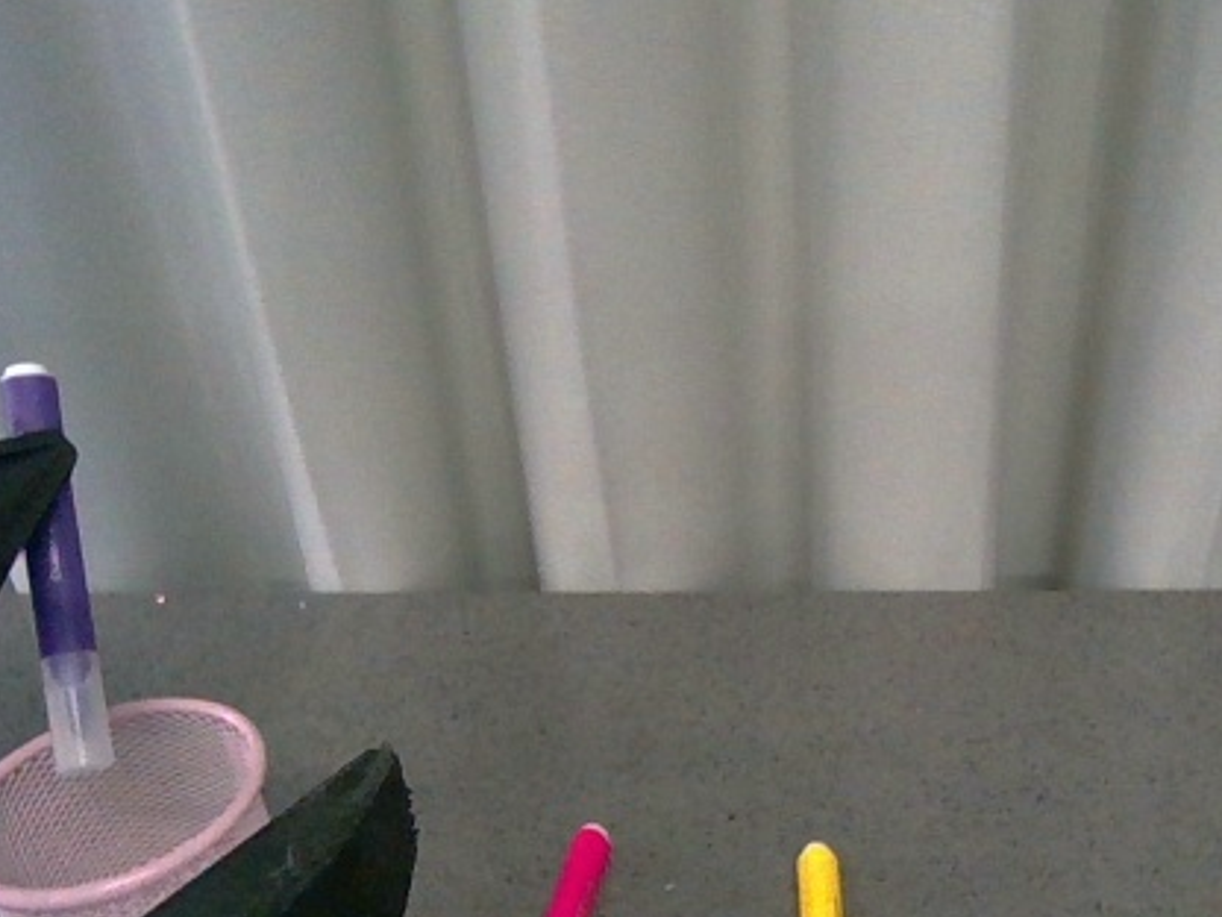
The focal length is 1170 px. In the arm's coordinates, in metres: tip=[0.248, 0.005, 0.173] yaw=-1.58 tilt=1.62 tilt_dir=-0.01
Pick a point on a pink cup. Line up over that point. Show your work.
Pink cup: at (110, 824)
Spot straight below the gripper: below the picture
Error right in the picture ≈ -0.231 m
Error up in the picture ≈ 0.211 m
Picture right, in the arm's axes = (cos(yaw), sin(yaw)) = (cos(-1.58), sin(-1.58)) = (-0.009, -1.000)
Picture up, in the arm's axes = (-sin(yaw), cos(yaw)) = (1.000, -0.009)
Move = error right × picture right + error up × picture up = -0.231 × (-0.009, -1.000) + 0.211 × (1.000, -0.009) = (0.213, 0.229) m
Target = tip + move = (0.248, 0.005) + (0.213, 0.229) = (0.461, 0.234) m
Length of the move = √(0.213² + 0.229²) = 0.313 m
Lined up already (within 0.02 m)? 0.313 ≥ 0.02, so no
